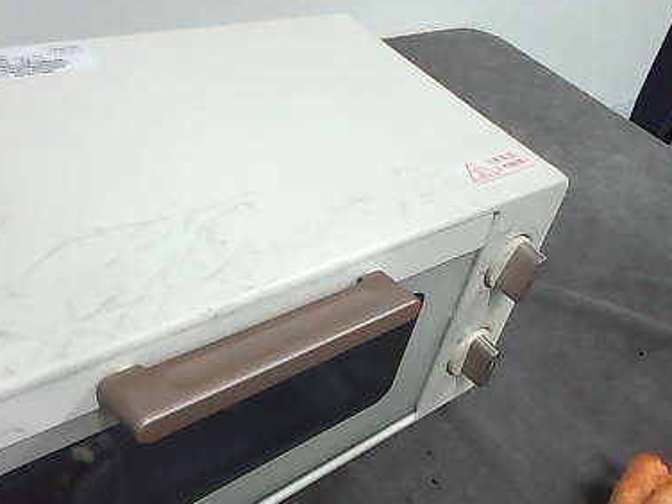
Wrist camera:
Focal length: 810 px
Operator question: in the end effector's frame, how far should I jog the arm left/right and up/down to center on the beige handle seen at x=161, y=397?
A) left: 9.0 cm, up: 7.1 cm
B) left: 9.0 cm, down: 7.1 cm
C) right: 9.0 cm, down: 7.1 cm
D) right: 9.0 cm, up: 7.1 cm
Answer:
B)
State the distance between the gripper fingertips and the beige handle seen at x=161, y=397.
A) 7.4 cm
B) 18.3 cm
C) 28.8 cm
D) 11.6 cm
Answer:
B)
